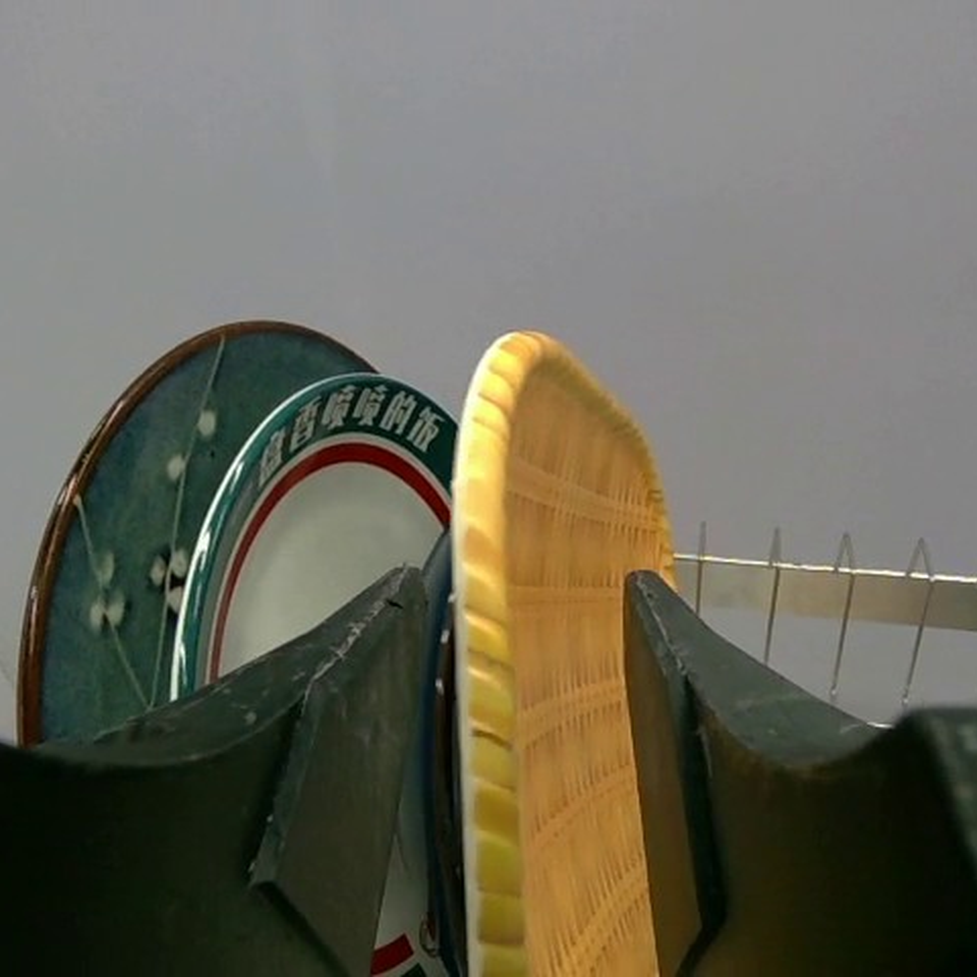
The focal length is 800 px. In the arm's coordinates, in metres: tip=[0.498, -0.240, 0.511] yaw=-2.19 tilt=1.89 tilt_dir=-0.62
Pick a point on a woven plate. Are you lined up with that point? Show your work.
Woven plate: at (558, 503)
Going straight down, the gripper lands at: (525, 654)
Error right in the picture ≈ 0.007 m
Error up in the picture ≈ 0.054 m
Picture right, in the arm's axes = (cos(yaw), sin(yaw)) = (cos(-2.19), sin(-2.19)) = (-0.580, -0.814)
Picture up, in the arm's axes = (-sin(yaw), cos(yaw)) = (0.814, -0.580)
Move = error right · picture right + error up · picture up = 0.007 · (-0.580, -0.814) + 0.054 · (0.814, -0.580) = (0.040, -0.037) m
Goal = tip + move = (0.498, -0.240) + (0.040, -0.037) = (0.538, -0.277) m
Distance to move = √(0.040² + (-0.037)²) = 0.054 m
Lined up (within 0.02 m)? 0.054 ≥ 0.02, so no
